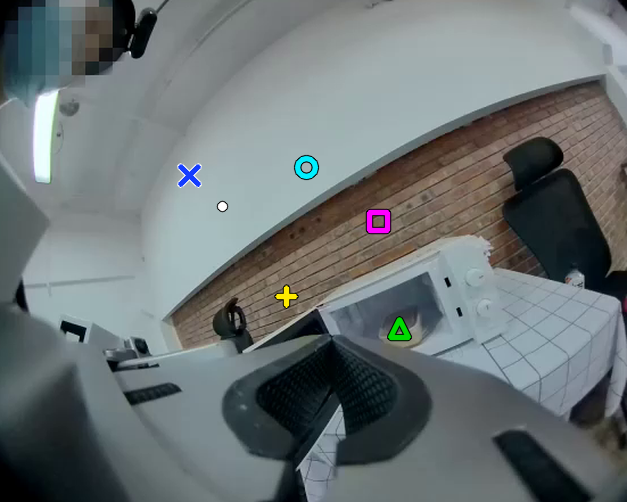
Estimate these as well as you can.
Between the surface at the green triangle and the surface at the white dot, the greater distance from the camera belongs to the surface at the white dot.
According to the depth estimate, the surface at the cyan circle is 0.823 meters from the camera.
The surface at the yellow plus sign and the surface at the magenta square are 0.712 meters apart.
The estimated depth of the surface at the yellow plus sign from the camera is 1.071 meters.
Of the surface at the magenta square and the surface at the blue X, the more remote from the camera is the surface at the blue X.
